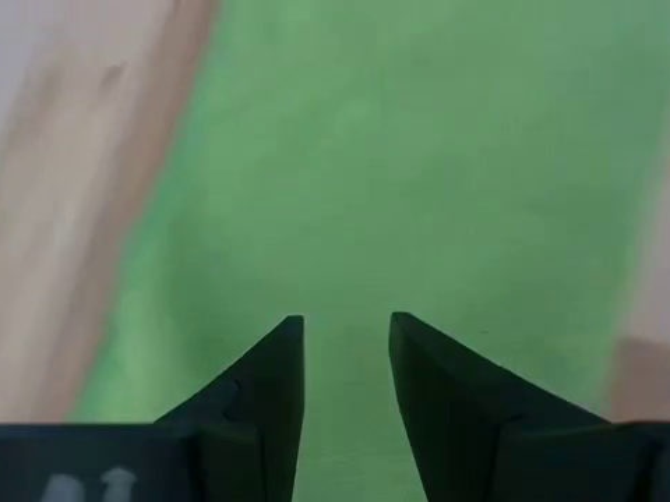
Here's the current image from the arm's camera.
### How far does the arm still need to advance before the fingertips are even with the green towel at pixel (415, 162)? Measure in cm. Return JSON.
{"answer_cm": 6.0}

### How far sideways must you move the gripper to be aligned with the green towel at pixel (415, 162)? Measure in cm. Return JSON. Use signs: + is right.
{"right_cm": 2.8}

